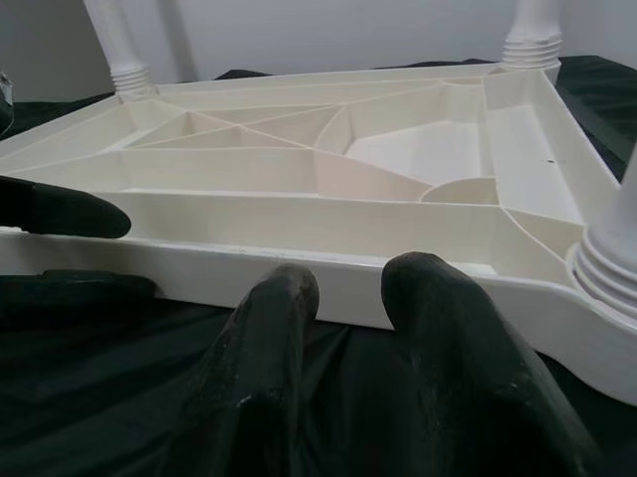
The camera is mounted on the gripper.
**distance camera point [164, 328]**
Point [164, 328] sits about 19.7 centimeters away.

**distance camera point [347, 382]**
Point [347, 382] sits about 15.8 centimeters away.

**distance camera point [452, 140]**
Point [452, 140] sits about 32.3 centimeters away.

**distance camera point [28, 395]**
Point [28, 395] sits about 17.4 centimeters away.

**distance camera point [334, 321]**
Point [334, 321] sits about 18.1 centimeters away.

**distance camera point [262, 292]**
Point [262, 292] sits about 7.7 centimeters away.

